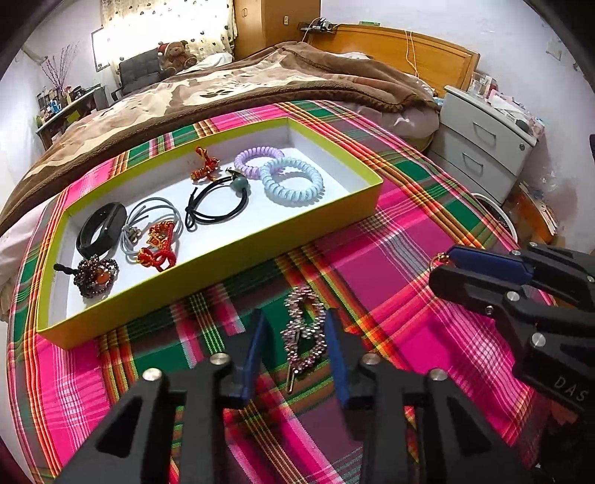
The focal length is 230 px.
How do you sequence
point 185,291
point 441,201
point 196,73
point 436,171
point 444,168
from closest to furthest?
1. point 185,291
2. point 441,201
3. point 436,171
4. point 444,168
5. point 196,73

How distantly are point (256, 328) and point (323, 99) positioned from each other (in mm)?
582

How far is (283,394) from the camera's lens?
0.336 feet

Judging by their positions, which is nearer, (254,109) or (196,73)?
(254,109)

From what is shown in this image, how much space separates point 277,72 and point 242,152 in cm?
114.5

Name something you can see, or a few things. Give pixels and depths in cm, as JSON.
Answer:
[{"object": "beaded hair clip", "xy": [305, 331], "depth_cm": 12.2}, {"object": "yellow-green tray", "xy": [231, 253], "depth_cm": 12.4}]

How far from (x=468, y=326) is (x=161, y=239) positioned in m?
0.228

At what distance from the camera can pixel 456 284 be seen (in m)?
0.093

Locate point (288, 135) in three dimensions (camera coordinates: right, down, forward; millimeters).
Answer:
(-7, -139, 238)

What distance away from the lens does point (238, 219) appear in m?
0.170

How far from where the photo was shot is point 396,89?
575 mm

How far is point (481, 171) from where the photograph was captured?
60.2 centimetres

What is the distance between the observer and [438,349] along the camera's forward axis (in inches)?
4.45

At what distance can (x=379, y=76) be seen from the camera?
649 millimetres

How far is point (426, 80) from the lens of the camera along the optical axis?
0.799 meters

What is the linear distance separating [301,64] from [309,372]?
1520 millimetres

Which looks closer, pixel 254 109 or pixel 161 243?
pixel 161 243

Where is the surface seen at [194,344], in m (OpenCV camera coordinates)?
(-0.058, 0.051, 0.117)
